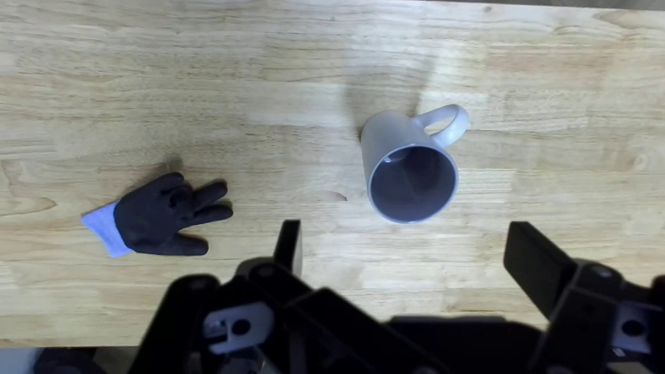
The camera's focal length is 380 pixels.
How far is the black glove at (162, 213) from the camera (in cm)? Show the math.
True span: about 14.7 cm
Edge pixels: (113, 212), (232, 215)
Span in pixels = sqrt((232 - 113)^2 + (215 - 212)^2) = 119 px
Distance = focal length * true span / span in pixels = 380 * 14.7 / 119 = 46.9 cm
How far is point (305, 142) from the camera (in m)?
0.462
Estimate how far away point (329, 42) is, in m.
0.411
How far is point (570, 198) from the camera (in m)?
0.520
